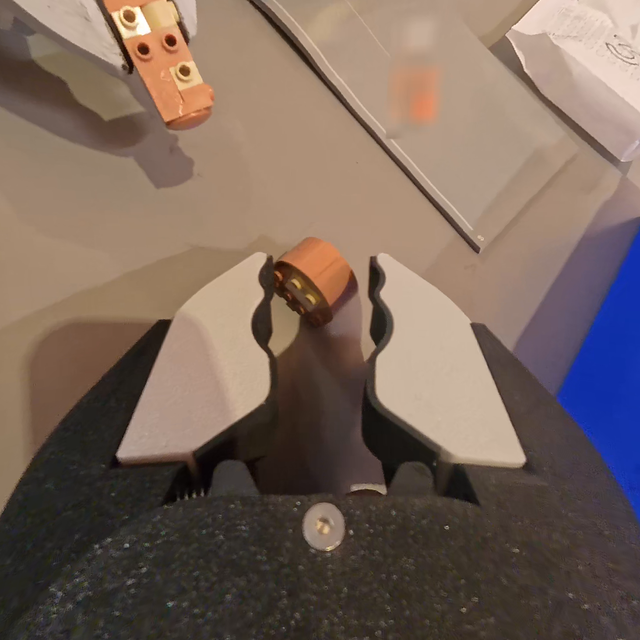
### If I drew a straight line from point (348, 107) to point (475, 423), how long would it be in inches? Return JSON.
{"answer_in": 7.0}

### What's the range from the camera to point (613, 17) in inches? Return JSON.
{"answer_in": 10.7}

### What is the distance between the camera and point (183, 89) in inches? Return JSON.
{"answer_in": 4.0}

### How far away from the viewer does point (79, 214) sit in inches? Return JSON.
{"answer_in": 5.4}

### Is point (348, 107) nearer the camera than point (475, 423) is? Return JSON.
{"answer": false}

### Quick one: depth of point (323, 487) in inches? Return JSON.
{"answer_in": 5.7}

